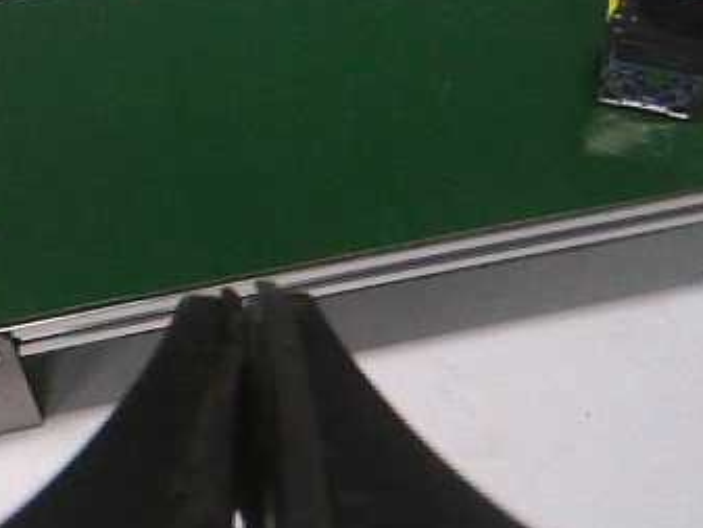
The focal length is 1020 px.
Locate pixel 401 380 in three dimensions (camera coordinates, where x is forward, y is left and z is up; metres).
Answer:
(0.393, -0.018, -0.043)

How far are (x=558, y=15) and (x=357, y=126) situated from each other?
97mm

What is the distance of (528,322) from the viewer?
0.410 m

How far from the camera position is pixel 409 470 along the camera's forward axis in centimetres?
8.4

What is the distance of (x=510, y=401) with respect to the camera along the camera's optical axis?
1.288 feet

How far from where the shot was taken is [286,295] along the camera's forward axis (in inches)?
4.56

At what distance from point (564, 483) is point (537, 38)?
16.1cm

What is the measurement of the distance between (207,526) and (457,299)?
1.119ft

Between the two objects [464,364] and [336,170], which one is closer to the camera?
[336,170]

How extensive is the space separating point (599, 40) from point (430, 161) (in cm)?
8.9

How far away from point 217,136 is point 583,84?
0.135 meters

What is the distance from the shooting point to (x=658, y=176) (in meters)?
0.361

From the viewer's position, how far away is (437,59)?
384 mm

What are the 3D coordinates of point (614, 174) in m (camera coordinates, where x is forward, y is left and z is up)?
(0.361, -0.089, 0.031)

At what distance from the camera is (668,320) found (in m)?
0.414

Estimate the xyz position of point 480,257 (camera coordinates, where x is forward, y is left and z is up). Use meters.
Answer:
(0.356, -0.043, 0.003)

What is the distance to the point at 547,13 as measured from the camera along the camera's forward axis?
15.73 inches

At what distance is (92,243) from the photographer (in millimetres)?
332

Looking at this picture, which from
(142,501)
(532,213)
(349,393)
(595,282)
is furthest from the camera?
(595,282)

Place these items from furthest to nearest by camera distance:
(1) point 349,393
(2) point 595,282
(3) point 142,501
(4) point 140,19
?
(2) point 595,282, (4) point 140,19, (1) point 349,393, (3) point 142,501

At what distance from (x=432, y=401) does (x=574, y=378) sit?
0.176ft

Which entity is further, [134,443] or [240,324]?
[240,324]

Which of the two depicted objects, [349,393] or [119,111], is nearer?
[349,393]
